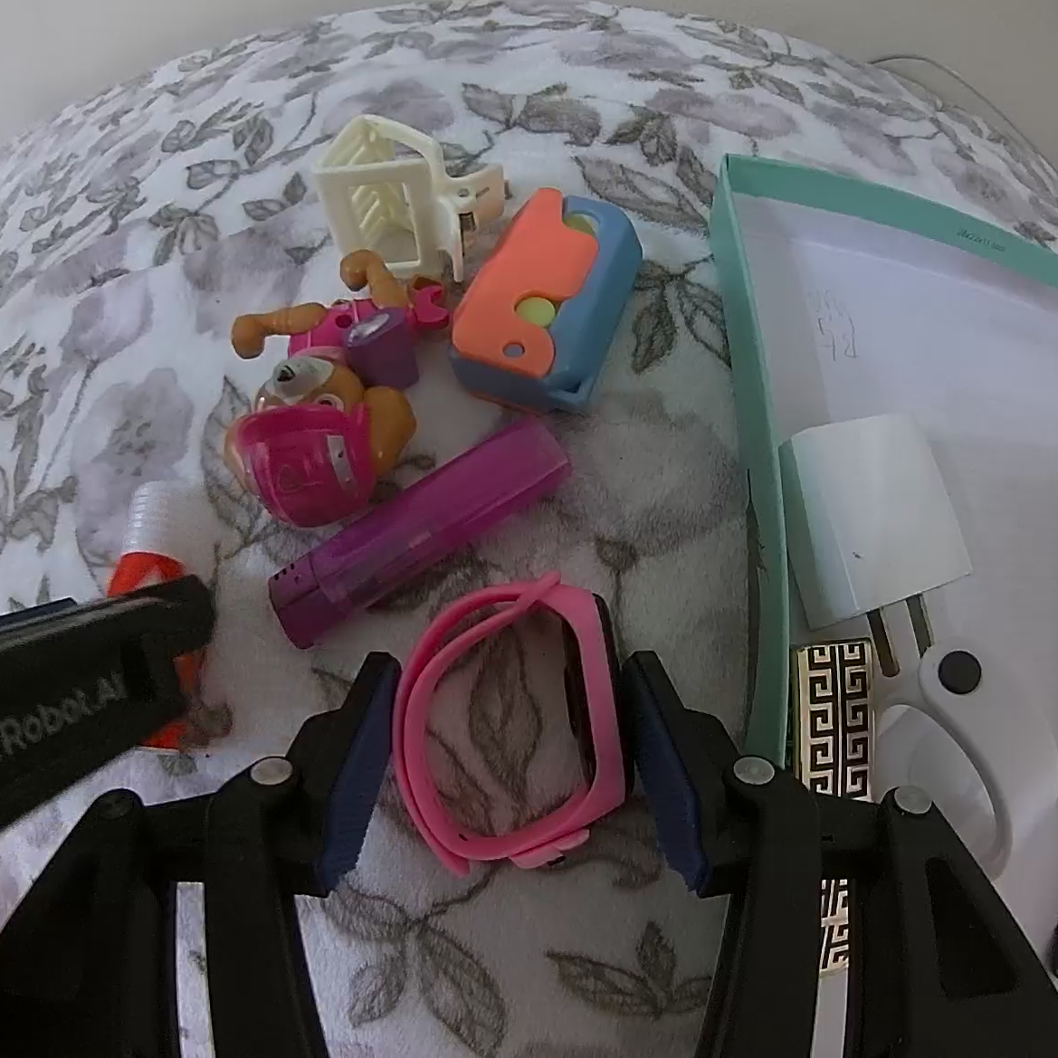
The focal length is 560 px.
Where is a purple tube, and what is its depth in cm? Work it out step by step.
Position in the image: (414, 533)
Edges: (277, 618), (556, 440)
Apparent span = sqrt((556 - 277)^2 + (618 - 440)^2) = 331 px
Real span ≈ 8.1 cm
Depth = focal length * real span / apparent span = 560 * 8.1 / 331 = 13.7 cm
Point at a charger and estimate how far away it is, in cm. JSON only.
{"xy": [868, 516], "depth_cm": 10.1}
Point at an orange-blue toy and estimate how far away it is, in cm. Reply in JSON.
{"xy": [541, 317], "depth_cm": 13.8}
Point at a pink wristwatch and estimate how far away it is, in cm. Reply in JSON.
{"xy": [497, 722], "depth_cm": 12.4}
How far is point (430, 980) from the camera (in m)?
0.102
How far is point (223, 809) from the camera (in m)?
0.065
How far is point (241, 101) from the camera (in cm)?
24.7
